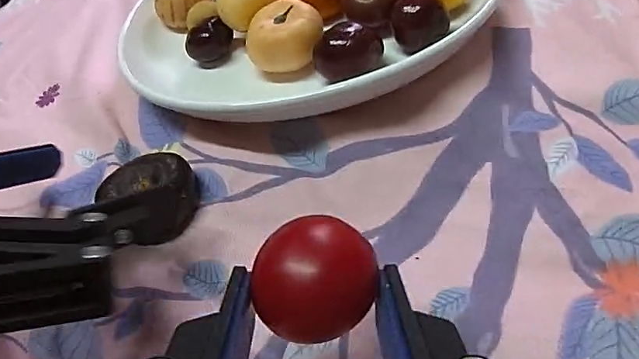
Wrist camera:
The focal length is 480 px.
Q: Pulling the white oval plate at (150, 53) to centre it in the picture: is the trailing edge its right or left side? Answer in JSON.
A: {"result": "left"}
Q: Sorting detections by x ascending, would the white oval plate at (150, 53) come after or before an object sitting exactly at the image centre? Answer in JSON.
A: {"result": "before"}
